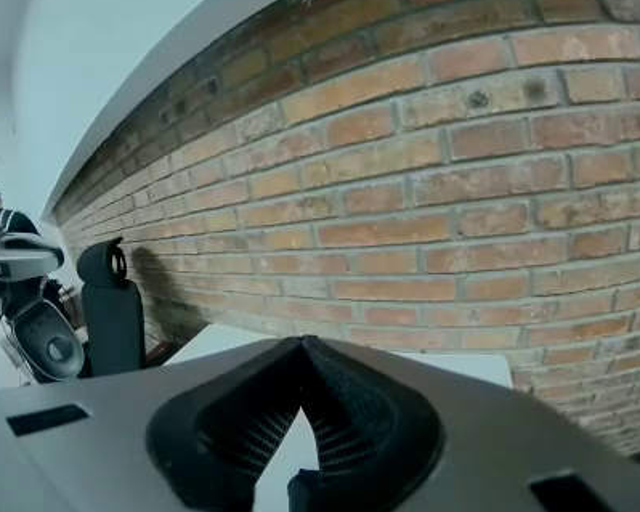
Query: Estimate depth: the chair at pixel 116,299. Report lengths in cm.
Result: 67.4 cm
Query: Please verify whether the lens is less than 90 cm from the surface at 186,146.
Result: yes
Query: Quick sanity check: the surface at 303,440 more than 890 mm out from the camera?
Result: no
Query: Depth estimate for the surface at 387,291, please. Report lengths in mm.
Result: 460 mm
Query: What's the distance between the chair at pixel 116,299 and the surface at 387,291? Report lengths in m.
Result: 0.844 m
